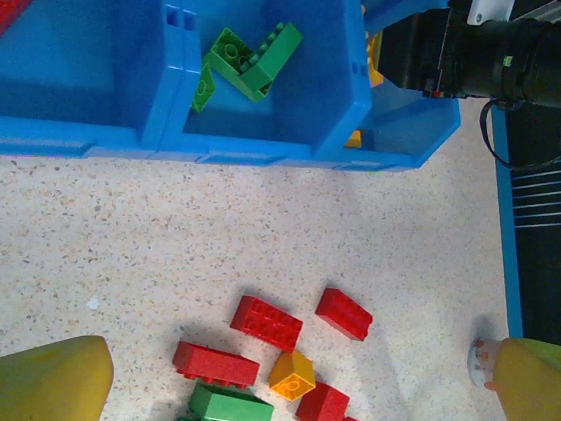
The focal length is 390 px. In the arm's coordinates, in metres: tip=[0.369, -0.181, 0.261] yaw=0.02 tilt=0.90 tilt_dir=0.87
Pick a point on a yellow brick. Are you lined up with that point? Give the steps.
Yellow brick: at (291, 378)
Spot straight below the gripper: (88, 300)
Gap right in the image ≈ 0.174 m
Gap up in the image ≈ -0.074 m
Image right, in the arm's axes = (cos(yaw), sin(yaw)) = (cos(0.02), sin(0.02)) = (1.000, 0.020)
Image up, in the arm's axes = (-sin(yaw), cos(yaw)) = (-0.020, 1.000)
Move = gap right × image right + gap up × image up = 0.174 × (1.000, 0.020) + (-0.074) × (-0.020, 1.000) = (0.175, -0.071) m
Target = tip + move = (0.369, -0.181) + (0.175, -0.071) = (0.544, -0.252) m
Length of the move = √(0.175² + (-0.071)²) = 0.189 m
Lined up (within 0.02 m)? 0.189 ≥ 0.02, so no
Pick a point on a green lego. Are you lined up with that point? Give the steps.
Green lego: at (217, 405)
Spot straight below the gripper: (88, 300)
Gap right in the image ≈ 0.092 m
Gap up in the image ≈ -0.082 m
Image right, in the arm's axes = (cos(yaw), sin(yaw)) = (cos(0.02), sin(0.02)) = (1.000, 0.020)
Image up, in the arm's axes = (-sin(yaw), cos(yaw)) = (-0.020, 1.000)
Move = gap right × image right + gap up × image up = 0.092 × (1.000, 0.020) + (-0.082) × (-0.020, 1.000) = (0.094, -0.080) m
Target = tip + move = (0.369, -0.181) + (0.094, -0.080) = (0.463, -0.261) m
Length of the move = √(0.094² + (-0.080)²) = 0.123 m
Lined up (within 0.02 m)? 0.123 ≥ 0.02, so no
